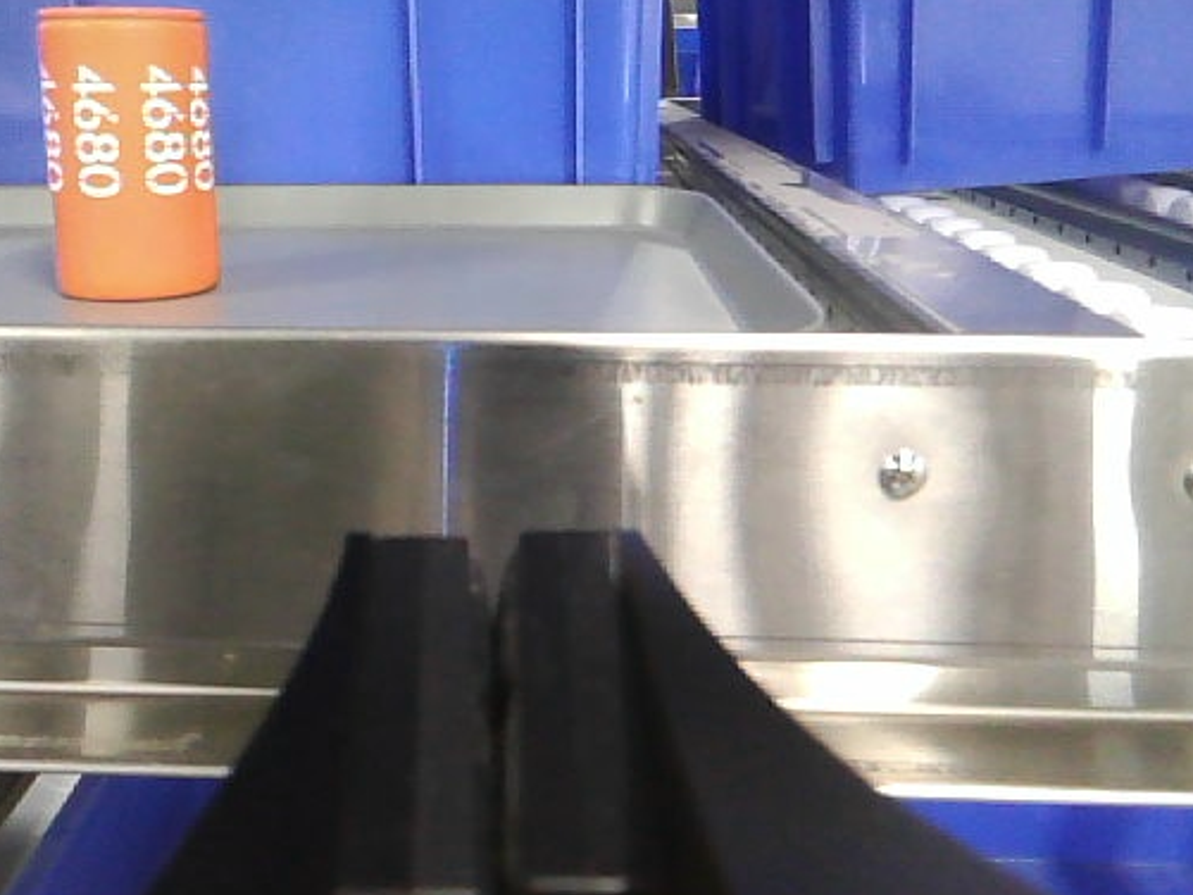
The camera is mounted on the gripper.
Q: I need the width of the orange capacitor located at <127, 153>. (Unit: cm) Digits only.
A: 4.5
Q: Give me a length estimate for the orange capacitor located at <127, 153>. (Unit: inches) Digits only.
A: 3.2
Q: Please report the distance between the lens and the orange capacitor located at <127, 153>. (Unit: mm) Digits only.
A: 327
